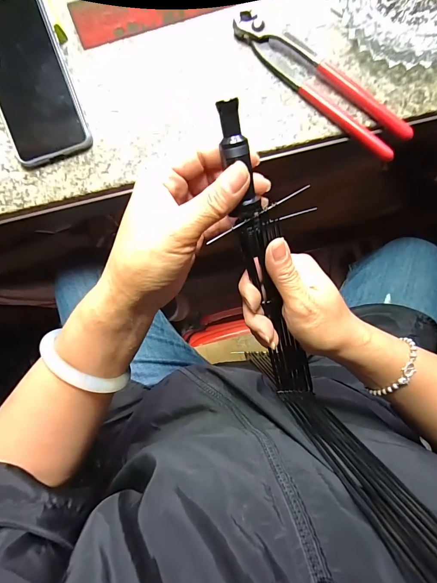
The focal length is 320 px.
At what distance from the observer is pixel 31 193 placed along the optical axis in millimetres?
323

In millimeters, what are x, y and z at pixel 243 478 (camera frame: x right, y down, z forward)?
(16, 117, 202)

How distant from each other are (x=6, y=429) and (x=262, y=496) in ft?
0.611

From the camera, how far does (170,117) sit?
31.9cm

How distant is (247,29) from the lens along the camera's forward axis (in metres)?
0.310

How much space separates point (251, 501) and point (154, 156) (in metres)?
0.298

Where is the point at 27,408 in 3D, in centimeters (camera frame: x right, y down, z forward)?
(-13.7, 8.4, 23.1)

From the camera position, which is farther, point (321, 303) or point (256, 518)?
point (321, 303)

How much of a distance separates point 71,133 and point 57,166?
35mm

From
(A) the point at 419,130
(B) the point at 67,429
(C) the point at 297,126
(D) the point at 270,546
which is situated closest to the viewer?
(D) the point at 270,546

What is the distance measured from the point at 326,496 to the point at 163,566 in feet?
0.324

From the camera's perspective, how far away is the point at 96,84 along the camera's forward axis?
1.077 feet

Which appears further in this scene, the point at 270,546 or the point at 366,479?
the point at 366,479

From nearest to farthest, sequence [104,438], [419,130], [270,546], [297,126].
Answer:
[270,546] < [297,126] < [104,438] < [419,130]

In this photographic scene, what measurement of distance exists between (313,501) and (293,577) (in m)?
0.048

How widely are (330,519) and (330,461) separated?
0.168 ft

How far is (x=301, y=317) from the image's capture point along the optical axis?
23.7 centimetres

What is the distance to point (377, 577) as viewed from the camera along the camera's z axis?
15.2 centimetres

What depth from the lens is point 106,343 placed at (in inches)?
8.62

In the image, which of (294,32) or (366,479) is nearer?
(366,479)

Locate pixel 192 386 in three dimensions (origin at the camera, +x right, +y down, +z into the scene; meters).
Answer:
(-0.030, 0.108, 0.364)

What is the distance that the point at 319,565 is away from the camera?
15.6cm

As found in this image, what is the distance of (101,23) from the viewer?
1.055 ft
